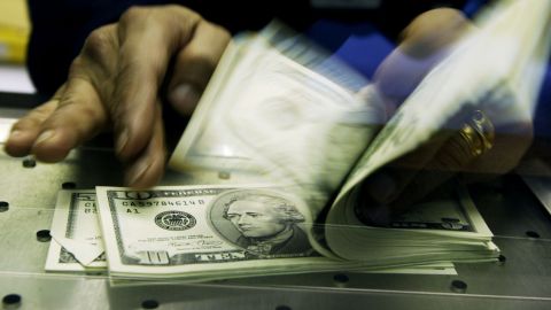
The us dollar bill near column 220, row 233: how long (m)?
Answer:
Roughly 0.151 meters at its longest.
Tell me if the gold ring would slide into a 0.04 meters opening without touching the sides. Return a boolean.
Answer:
True
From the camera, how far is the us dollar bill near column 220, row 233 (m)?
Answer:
About 0.454 meters from the camera.
